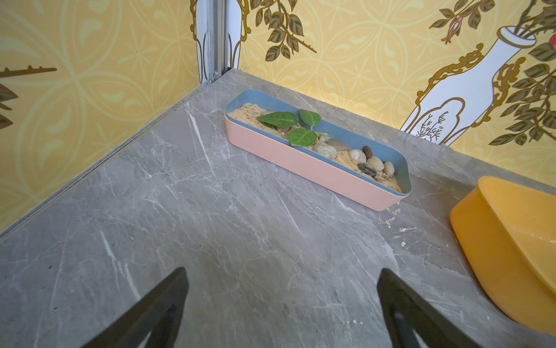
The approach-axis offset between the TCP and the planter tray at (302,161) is 0.169 m.
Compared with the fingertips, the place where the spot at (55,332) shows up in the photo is lower.
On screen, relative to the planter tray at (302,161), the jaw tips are lower.
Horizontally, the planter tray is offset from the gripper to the right.
